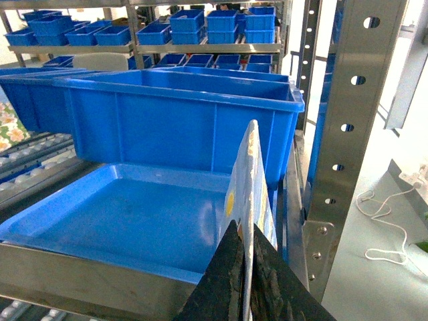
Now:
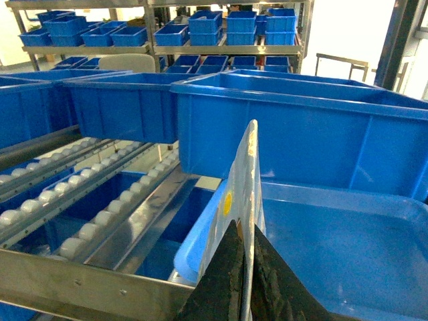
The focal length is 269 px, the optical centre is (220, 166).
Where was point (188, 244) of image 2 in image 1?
[21, 214]
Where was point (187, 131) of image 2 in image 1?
[72, 121]
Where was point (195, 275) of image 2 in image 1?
[8, 239]
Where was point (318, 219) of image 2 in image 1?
[173, 199]
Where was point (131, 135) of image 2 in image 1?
[63, 128]
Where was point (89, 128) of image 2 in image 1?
[25, 122]
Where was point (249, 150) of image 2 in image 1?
moved
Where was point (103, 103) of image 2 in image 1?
[36, 98]
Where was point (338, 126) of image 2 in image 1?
[192, 115]
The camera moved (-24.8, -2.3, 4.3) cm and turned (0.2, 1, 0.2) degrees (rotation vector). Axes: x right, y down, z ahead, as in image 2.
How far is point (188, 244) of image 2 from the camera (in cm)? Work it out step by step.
Same point in image 1: (21, 214)
Lens distortion: small
Without the rotation = (21, 214) rotated by (-0.2, -1, -0.2) degrees = (14, 216)
Parallax in x = 14 - 188 = -174 px
Pixels from centre = 14 - 220 = -206 px
Depth = (focal length × move right - pixels from centre × move ahead) / parallax = (269 × (-24.8) - (-206) × 4.3) / (-174) = (-6671.2 - (-885.8)) / (-174) = -5785.4 / (-174) = 33.2 cm
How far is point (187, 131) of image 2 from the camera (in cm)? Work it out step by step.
Same point in image 1: (72, 121)
Lens distortion: small
Without the rotation = (72, 121) rotated by (-0.2, -1, -0.2) degrees = (66, 122)
Parallax in x = 66 - 187 = -121 px
Pixels from centre = 66 - 220 = -154 px
Depth = (focal length × move right - pixels from centre × move ahead) / parallax = (269 × (-24.8) - (-154) × 4.3) / (-121) = (-6671.2 - (-662.2)) / (-121) = -6009 / (-121) = 49.7 cm
